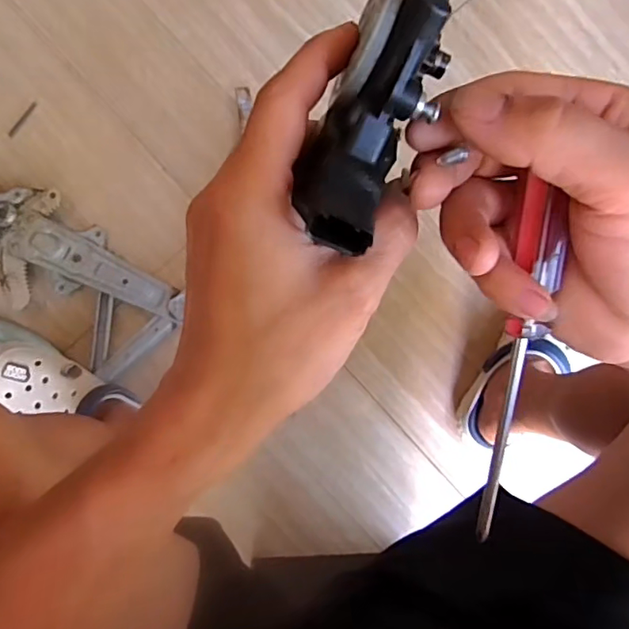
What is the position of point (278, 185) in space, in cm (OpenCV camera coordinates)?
(-1.2, -4.4, 18.4)

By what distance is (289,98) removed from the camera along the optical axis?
0.623ft

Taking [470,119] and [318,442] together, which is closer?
[470,119]

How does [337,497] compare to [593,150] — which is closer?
[593,150]

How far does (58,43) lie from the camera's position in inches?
29.65

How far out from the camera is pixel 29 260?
0.708 m

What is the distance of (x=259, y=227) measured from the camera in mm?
181

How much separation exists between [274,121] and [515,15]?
29.93 inches

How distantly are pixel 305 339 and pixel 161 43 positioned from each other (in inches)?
28.47

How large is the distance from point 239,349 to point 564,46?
81.4 centimetres

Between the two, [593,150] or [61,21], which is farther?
[61,21]

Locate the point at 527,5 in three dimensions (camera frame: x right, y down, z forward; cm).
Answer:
(30.8, -44.7, 78.2)

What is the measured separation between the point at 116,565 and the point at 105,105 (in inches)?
27.59

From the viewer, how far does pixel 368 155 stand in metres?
0.186

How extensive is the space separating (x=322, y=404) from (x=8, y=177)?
0.524 metres

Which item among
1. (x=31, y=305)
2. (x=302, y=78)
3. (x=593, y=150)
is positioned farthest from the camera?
(x=31, y=305)

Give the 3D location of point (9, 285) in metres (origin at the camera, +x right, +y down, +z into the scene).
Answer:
(-0.394, -0.037, 0.698)

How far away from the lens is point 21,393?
0.631m

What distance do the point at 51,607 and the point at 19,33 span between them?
2.602 feet

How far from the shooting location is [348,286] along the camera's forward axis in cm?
19.0

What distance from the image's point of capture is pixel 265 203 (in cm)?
18.1

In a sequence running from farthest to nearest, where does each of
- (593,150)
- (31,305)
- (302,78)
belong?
(31,305)
(302,78)
(593,150)

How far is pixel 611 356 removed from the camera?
0.219 metres
